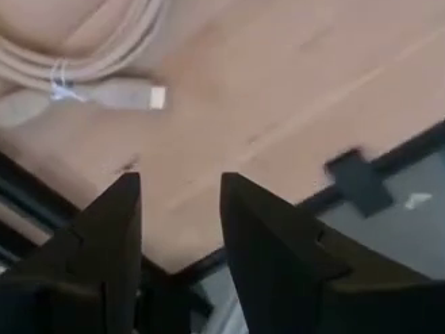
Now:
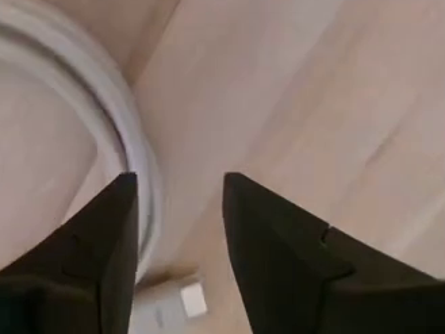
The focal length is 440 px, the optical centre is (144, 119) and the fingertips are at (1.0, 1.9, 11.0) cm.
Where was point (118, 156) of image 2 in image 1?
out of view
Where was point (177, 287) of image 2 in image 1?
[150, 84]
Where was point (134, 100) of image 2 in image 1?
out of view
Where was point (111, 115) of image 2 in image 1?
out of view
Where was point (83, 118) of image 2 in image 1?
out of view
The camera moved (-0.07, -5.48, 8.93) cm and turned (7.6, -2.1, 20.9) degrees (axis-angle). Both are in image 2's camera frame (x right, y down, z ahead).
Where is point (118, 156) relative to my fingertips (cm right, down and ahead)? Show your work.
In image 1: out of view, so can't triangulate
Estimated depth: about 13.7 cm
Right of the camera = (x - centre x) * depth / focal length = (118 - 144) * 13.7 / 440 = -0.8 cm
Down from the camera = (y - centre y) * depth / focal length = (156 - 119) * 13.7 / 440 = 1.2 cm
From the fingertips = (right, down, depth) - fingertips = (-0.8, 1.2, 13.7) - (1.0, 1.9, 11.0) = (-1.8, -0.7, 2.7) cm
Between the fingers? no
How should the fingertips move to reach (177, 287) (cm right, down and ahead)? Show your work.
In image 1: (150, 84)
Lens distortion: small
Corrected for the turn = (150, 84) rotated by (-7.6, 2.1, -20.9) degrees = (163, 138)
Parallax in y = 138 - 287 = -149 px
Pixels from centre = 138 - 119 = 19 px
Depth = (focal length * move down - pixels from centre * move ahead) / parallax = (440 * (-5.48) - 19 * 8.93) / (-149) = (-2411.2 - 169.67) / (-149) = -2580.87 / (-149) = 17.3 cm
Right of the camera = (x - centre x) * depth / focal length = (177 - 144) * 17.3 / 440 = 1.3 cm
Down from the camera = (y - centre y) * depth / focal length = (287 - 119) * 17.3 / 440 = 6.6 cm
From the fingertips = (right, down, depth) - fingertips = (1.3, 6.6, 17.3) - (1.0, 1.9, 11.0) = (0.3, 4.7, 6.3) cm
Between the fingers? no
